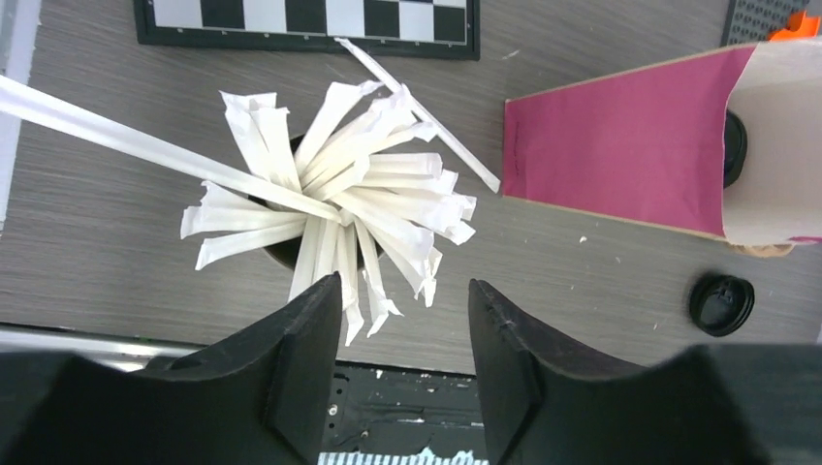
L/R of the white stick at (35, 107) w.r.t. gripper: Left
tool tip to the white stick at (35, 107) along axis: 0.058 m
